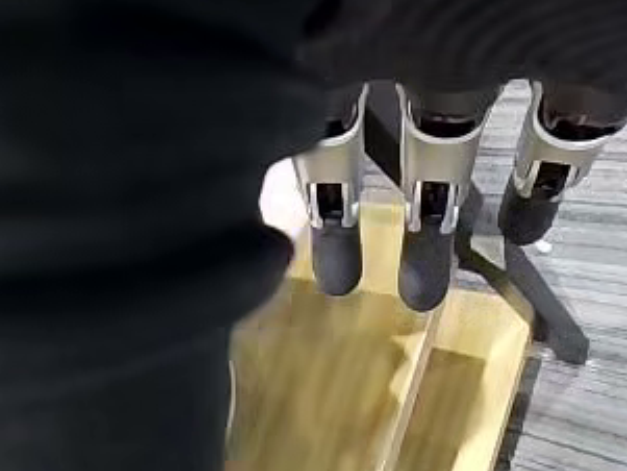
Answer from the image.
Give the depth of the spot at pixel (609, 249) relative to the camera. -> Looks like 566 millimetres.
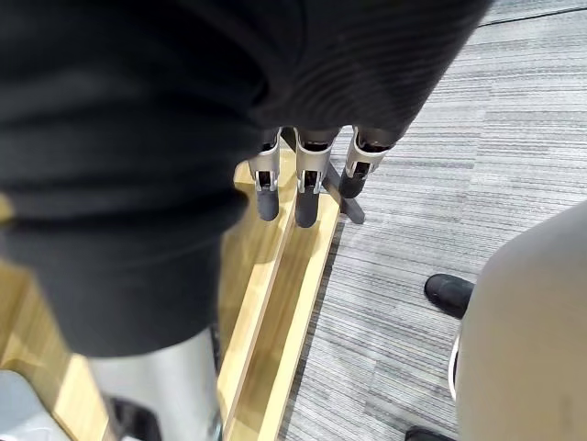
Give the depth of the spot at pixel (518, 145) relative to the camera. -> Looks like 494 millimetres.
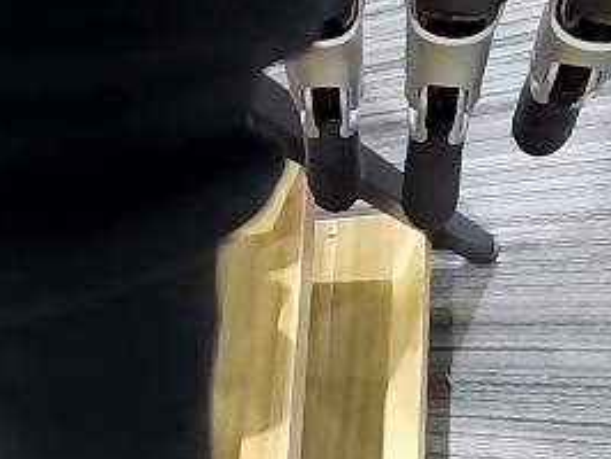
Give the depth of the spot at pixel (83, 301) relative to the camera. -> Looks like 47 millimetres.
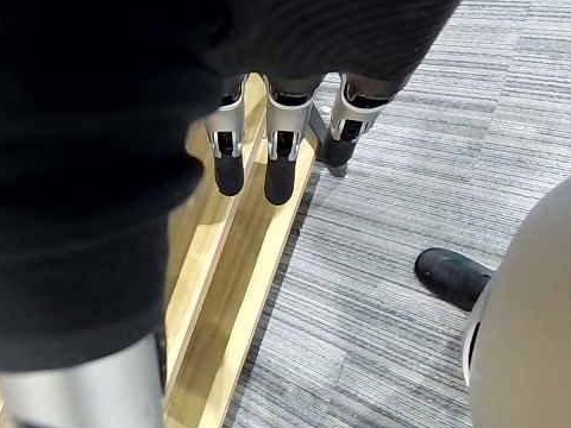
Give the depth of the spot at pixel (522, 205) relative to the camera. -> Looks like 510 millimetres.
